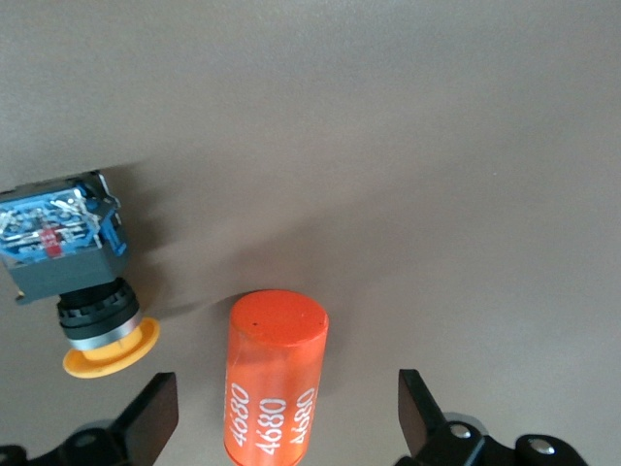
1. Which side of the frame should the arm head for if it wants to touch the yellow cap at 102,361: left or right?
left
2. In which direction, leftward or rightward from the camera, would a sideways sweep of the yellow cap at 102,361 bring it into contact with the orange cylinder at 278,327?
rightward
